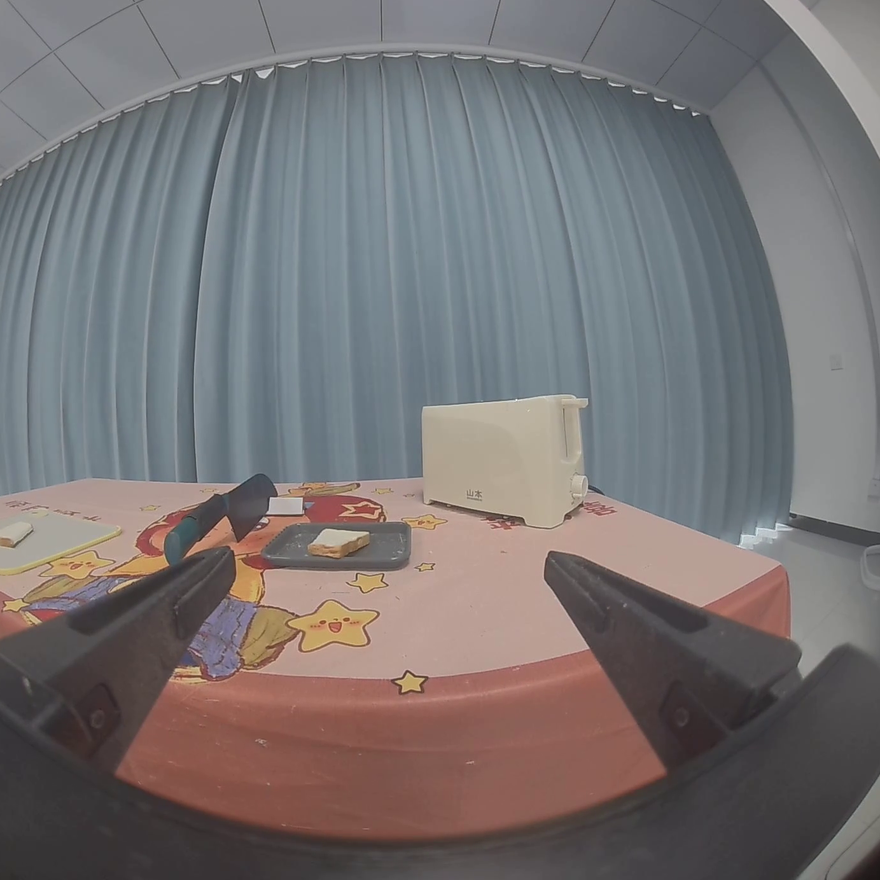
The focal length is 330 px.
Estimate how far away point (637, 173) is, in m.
1.293
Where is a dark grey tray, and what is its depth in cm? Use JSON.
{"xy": [288, 557], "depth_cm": 30.5}
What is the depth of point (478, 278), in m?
1.274
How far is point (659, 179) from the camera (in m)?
1.286
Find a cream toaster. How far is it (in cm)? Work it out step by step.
Position in the image: (504, 455)
Edges: (504, 401), (504, 515)
Apparent span = 515 - 401 = 114 px
Physical span ~ 14.9 cm
Depth = focal length * physical span / apparent span = 330 * 14.9 / 114 = 43.1 cm
